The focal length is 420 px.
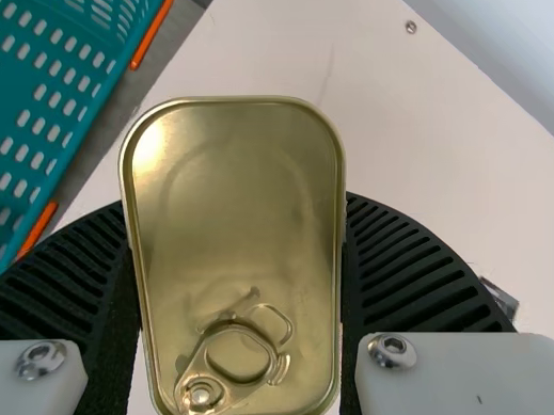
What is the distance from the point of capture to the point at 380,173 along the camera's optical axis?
0.384 meters

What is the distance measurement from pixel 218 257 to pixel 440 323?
0.055 m

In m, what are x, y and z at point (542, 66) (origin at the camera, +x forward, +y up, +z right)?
(0.453, 0.156, 0.294)

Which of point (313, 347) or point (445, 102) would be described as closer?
point (313, 347)

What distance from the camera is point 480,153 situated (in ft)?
1.422

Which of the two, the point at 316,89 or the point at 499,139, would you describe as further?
the point at 499,139

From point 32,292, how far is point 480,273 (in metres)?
0.423

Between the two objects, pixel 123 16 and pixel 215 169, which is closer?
pixel 215 169

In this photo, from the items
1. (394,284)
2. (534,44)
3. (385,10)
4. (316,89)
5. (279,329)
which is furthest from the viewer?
(534,44)

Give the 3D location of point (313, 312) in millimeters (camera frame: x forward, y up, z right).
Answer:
(113, -28, 10)

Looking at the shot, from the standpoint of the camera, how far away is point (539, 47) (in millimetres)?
435

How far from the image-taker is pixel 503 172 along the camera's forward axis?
443mm

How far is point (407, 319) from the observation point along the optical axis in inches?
3.25

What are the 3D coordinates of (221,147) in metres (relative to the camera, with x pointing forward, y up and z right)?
(0.103, 0.015, -0.014)

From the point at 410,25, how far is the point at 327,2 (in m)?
0.095

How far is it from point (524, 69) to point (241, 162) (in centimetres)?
48.7

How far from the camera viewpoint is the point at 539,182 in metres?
0.463

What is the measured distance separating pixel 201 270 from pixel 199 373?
0.094ft

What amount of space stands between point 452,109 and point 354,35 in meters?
0.128

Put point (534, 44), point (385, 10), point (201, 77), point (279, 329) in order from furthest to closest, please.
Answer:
point (534, 44), point (385, 10), point (201, 77), point (279, 329)

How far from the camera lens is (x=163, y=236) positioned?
10.6 centimetres

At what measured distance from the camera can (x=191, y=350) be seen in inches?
4.42

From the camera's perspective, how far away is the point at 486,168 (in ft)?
1.425
